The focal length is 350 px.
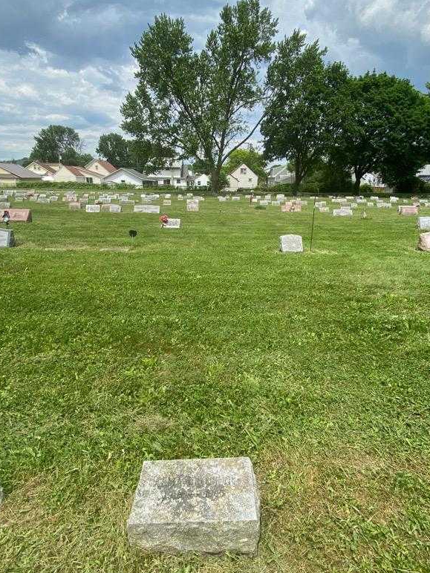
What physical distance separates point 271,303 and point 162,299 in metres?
2.01

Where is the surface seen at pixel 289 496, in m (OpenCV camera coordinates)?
(0.54, 1.53, 2.53)

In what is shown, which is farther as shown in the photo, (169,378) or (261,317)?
(261,317)

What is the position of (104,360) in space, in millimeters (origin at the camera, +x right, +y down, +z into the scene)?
(-1384, 923, 4355)

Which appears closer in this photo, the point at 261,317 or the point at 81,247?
the point at 261,317

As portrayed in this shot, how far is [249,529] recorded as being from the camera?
7.04ft

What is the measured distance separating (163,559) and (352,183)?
6101cm

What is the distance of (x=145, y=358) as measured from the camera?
4404 millimetres

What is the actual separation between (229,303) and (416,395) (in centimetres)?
332

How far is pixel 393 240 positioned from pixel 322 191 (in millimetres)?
43813

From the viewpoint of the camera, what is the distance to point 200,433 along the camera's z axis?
3135 mm

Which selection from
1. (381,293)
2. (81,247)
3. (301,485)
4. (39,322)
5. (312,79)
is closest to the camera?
(301,485)

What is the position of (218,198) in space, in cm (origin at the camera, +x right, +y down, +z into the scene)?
(41, -920, 3601)

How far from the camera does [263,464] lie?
282cm

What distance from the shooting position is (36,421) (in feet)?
10.8

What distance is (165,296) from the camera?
21.7 ft

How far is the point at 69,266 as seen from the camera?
872 centimetres

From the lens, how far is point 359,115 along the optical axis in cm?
4355

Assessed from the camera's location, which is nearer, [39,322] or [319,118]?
[39,322]

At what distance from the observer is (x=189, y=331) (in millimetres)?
5151

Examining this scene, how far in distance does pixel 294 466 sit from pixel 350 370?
1.65 m

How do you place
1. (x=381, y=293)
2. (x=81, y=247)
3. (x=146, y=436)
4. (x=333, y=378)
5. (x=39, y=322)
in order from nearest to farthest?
(x=146, y=436)
(x=333, y=378)
(x=39, y=322)
(x=381, y=293)
(x=81, y=247)

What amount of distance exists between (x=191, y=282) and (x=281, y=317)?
8.17 ft
